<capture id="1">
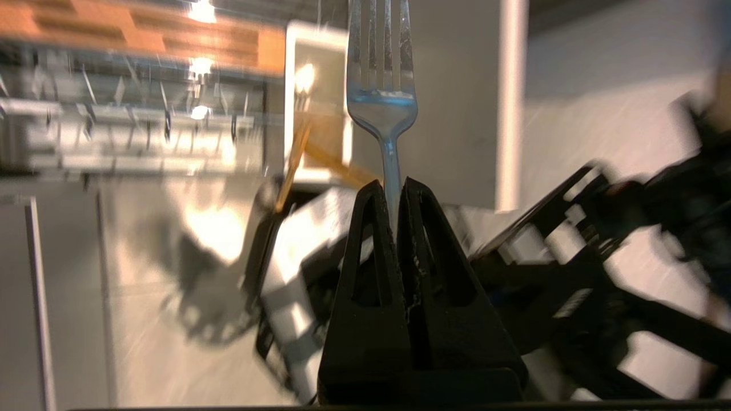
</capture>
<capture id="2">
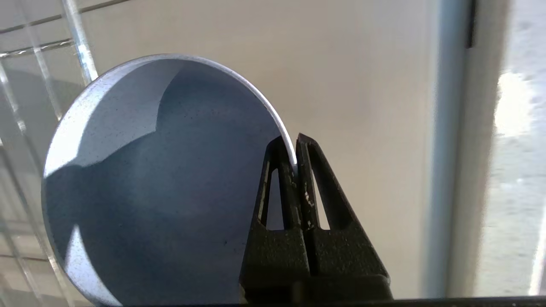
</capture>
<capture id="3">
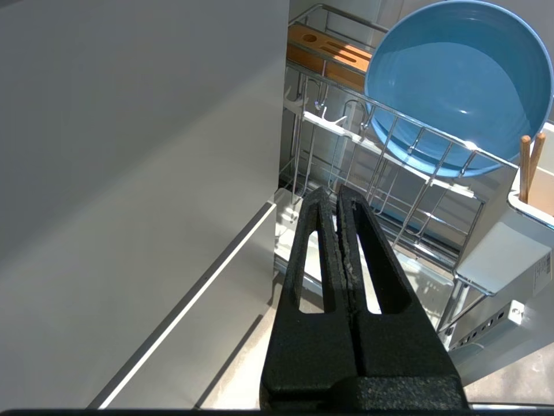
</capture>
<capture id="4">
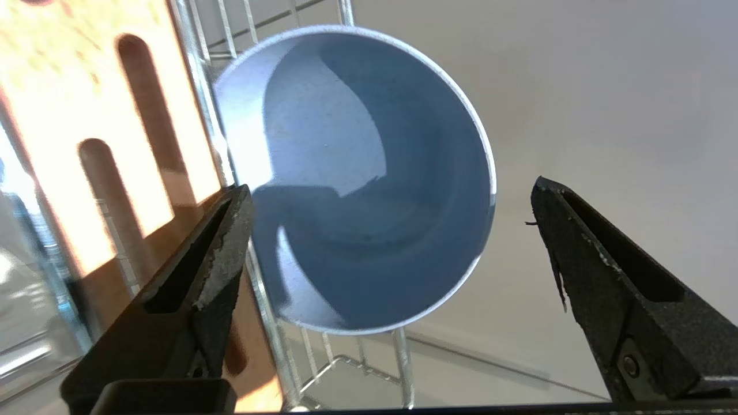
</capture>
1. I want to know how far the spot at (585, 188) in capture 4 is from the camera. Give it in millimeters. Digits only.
203
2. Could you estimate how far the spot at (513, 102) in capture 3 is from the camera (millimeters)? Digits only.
421
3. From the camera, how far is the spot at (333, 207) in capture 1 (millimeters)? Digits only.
762
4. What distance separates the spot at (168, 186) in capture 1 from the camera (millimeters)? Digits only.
899
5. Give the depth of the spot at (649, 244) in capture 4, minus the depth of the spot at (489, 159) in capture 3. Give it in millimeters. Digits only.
-248
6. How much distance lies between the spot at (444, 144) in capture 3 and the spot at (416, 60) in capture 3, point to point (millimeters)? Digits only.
111
